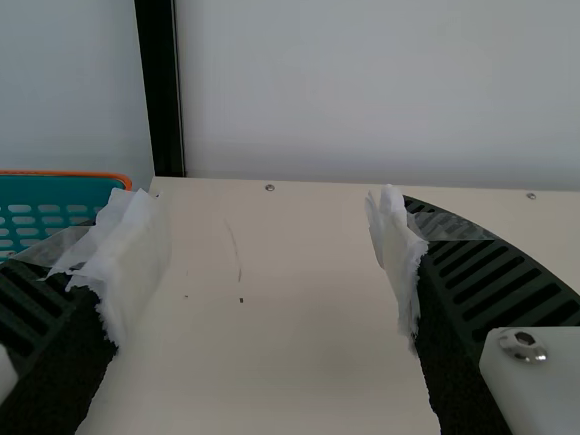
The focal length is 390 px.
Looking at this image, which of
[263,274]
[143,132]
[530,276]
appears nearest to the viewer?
[530,276]

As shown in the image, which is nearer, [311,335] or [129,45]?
[311,335]

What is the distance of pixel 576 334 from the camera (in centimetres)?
6.7

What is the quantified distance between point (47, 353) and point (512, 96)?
0.671 metres

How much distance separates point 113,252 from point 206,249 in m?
0.392

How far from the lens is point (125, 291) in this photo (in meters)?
0.100

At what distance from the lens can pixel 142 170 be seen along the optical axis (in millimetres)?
627

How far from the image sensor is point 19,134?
577 mm

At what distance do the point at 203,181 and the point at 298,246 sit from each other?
0.185 meters

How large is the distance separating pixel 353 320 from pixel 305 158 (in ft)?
0.965

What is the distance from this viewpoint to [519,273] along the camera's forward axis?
0.086m

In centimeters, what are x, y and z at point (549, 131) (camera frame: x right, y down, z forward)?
(42.8, -14.2, 62.2)

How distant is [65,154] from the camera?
0.604 meters

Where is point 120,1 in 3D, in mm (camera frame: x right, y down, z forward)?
(-208, -265, 471)

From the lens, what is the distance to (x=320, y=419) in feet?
1.151

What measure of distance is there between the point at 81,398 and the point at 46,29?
1.816 feet

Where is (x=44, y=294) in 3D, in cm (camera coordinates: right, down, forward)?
(-5.4, 1.7, 8.7)

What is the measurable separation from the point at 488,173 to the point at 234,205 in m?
0.444

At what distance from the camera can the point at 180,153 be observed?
57.2 cm

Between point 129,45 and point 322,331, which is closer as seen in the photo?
point 322,331

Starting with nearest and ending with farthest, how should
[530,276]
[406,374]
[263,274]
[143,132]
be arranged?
[530,276]
[406,374]
[263,274]
[143,132]

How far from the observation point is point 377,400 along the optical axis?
369mm

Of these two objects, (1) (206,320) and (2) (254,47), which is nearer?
(1) (206,320)
